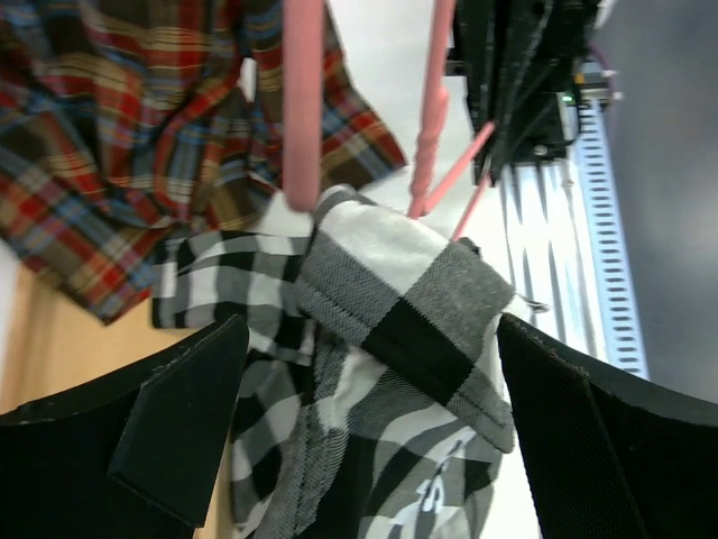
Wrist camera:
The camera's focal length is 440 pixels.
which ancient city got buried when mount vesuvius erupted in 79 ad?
pompeii

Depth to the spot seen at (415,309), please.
12.9 cm

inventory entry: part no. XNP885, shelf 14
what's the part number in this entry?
the part number is XNP885.

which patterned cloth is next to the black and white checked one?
the red plaid cloth is next to the black and white checked one.

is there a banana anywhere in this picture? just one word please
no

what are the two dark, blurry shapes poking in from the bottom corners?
the gripper's fingers

